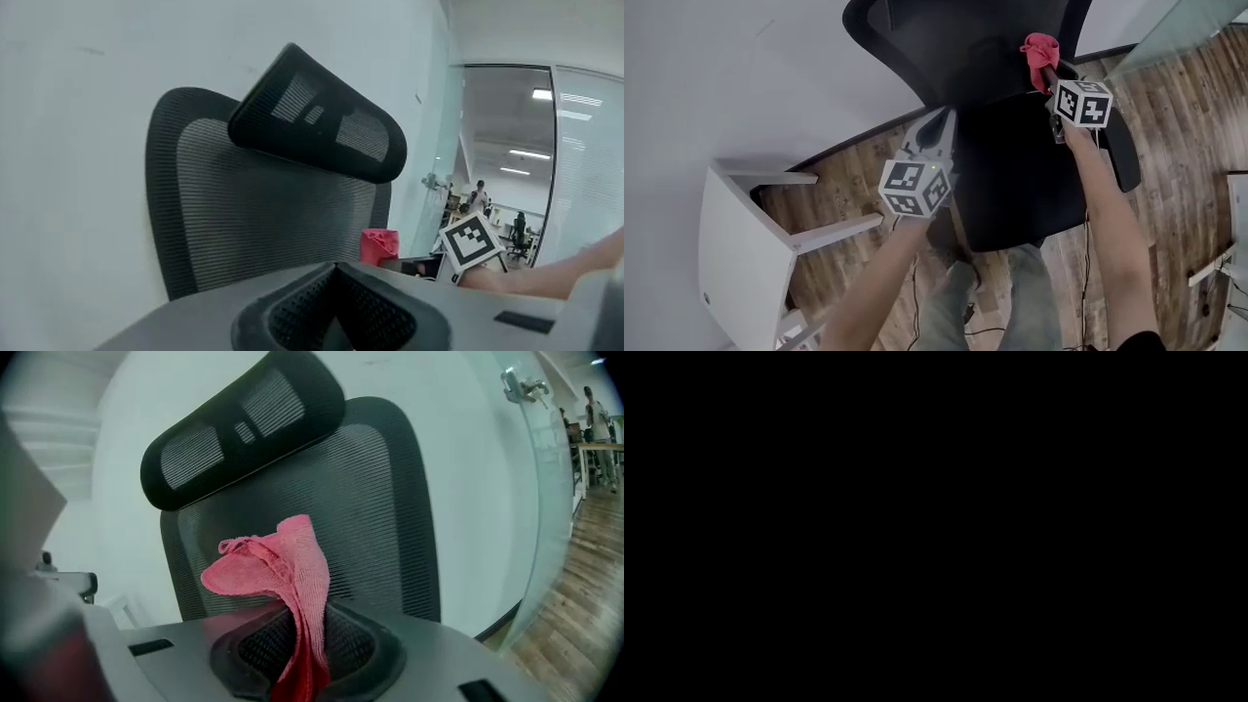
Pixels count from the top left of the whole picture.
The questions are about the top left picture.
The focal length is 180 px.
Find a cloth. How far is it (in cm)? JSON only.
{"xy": [379, 244], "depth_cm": 29.2}
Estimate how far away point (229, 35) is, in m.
0.259
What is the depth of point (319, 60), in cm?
41.2
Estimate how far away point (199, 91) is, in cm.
20.2
